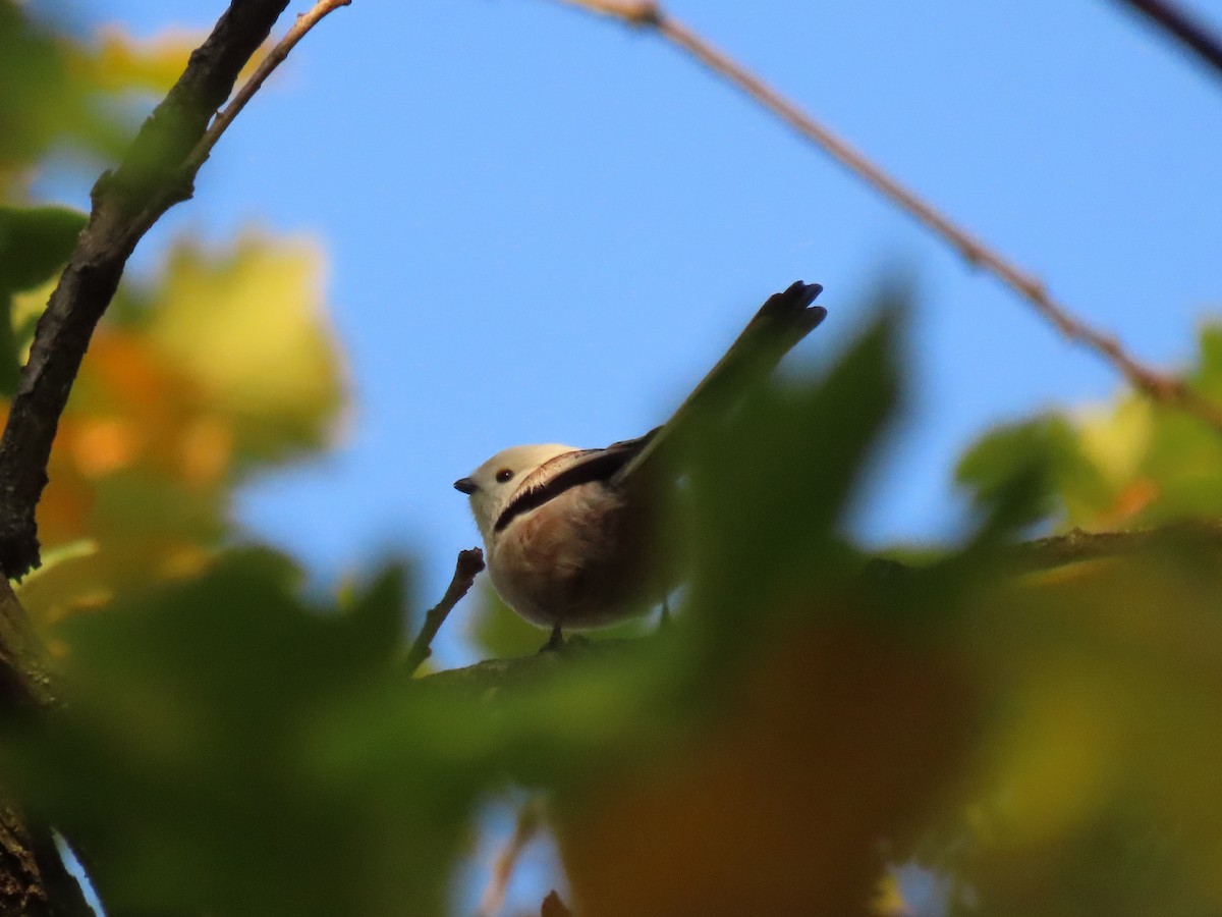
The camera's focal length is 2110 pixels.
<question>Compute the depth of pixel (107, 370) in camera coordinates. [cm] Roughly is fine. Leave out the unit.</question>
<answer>33</answer>
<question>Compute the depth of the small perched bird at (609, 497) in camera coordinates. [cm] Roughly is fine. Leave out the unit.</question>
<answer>58</answer>
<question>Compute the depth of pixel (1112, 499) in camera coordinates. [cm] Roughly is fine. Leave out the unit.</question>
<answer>23</answer>
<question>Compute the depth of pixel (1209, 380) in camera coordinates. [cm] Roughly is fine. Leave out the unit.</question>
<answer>24</answer>
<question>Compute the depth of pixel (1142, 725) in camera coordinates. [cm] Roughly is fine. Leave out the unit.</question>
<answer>14</answer>
